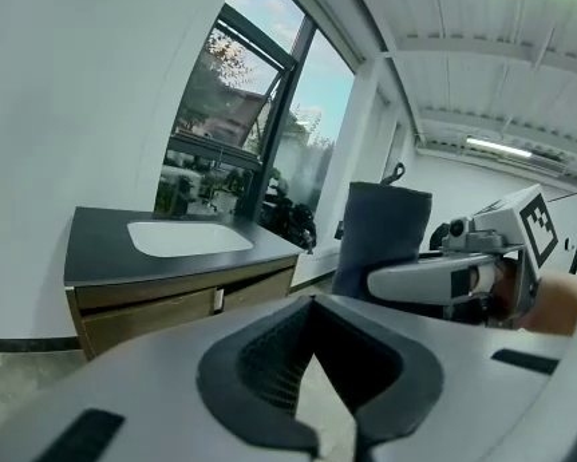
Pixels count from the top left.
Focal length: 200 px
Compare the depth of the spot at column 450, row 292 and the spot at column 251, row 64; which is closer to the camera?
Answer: The spot at column 450, row 292.
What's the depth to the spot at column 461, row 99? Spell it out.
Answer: One hundred ninety-seven centimetres.
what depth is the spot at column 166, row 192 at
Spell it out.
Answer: One hundred twenty-one centimetres.
